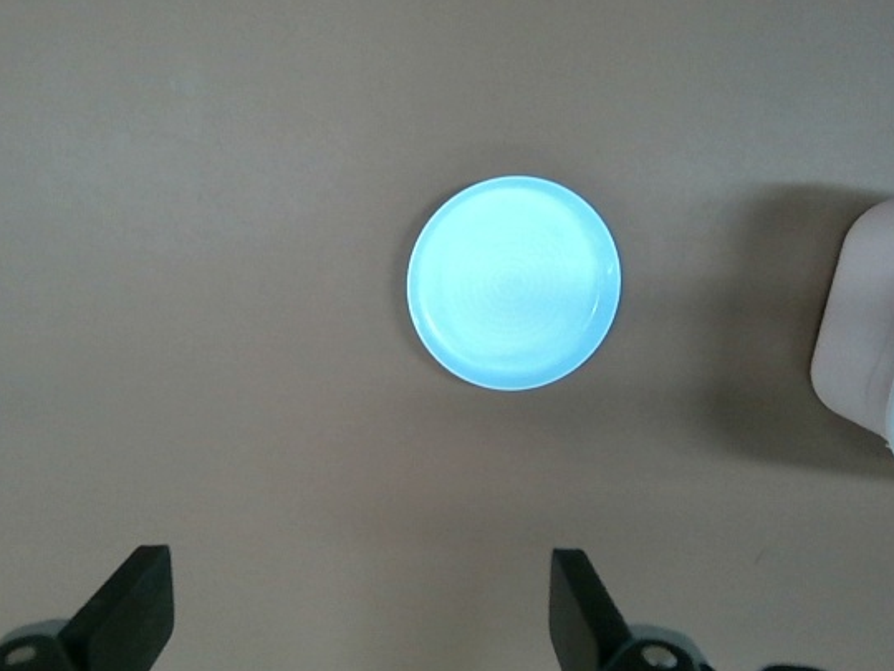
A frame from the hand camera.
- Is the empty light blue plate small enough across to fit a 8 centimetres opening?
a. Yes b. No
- b.
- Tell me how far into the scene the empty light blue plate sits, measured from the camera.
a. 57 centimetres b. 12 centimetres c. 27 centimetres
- a.
